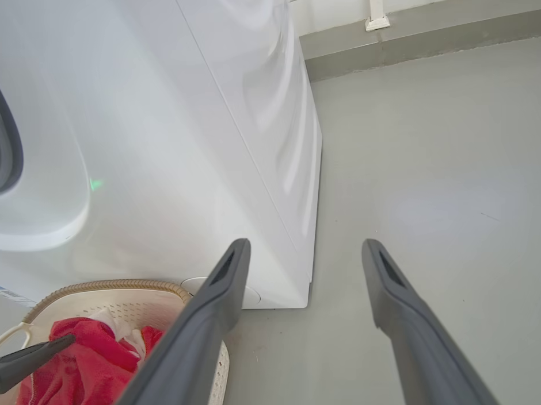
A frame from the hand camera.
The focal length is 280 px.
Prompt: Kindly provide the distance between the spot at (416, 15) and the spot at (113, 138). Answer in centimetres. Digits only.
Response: 110.3

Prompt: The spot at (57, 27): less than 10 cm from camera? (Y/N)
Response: N

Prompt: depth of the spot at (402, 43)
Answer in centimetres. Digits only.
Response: 86.1

